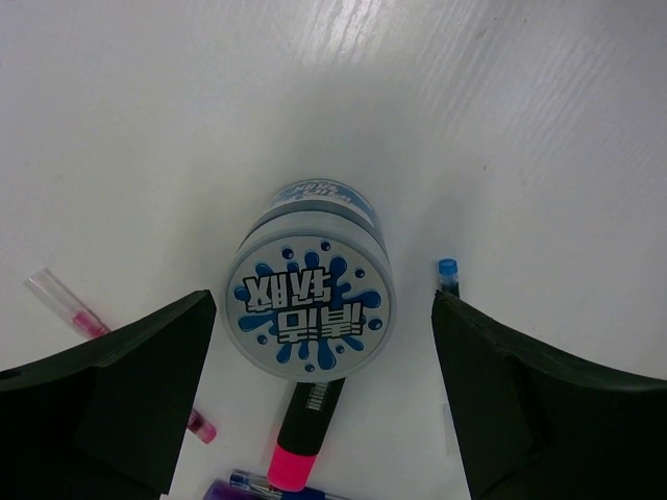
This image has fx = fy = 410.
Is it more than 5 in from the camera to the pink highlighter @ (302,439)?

Yes.

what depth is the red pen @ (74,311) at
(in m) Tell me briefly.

The camera sees the red pen @ (74,311) at a depth of 0.229 m.

